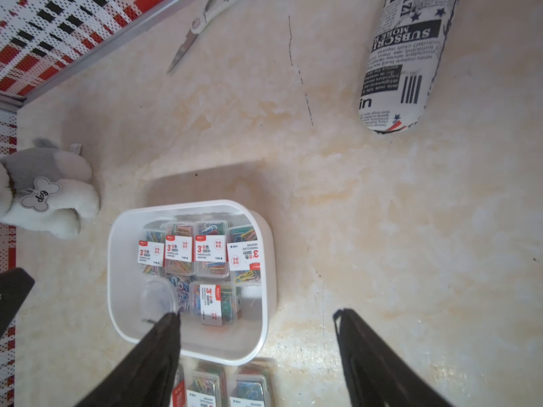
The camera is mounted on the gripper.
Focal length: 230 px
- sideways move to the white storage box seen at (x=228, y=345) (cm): 3 to the left
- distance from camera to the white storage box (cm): 27
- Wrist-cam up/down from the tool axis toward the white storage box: down
